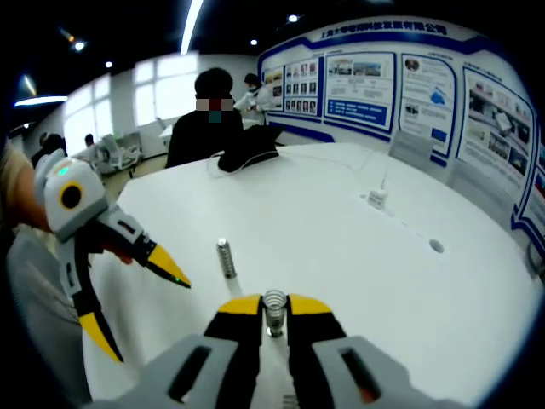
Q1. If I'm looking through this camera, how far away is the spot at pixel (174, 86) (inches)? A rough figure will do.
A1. 119

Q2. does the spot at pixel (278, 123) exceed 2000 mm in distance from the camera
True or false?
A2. True

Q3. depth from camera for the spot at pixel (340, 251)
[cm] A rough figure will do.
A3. 25

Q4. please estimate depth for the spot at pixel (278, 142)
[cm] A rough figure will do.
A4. 395

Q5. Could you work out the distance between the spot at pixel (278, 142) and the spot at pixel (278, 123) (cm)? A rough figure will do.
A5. 47

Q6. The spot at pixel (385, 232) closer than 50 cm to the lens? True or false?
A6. True

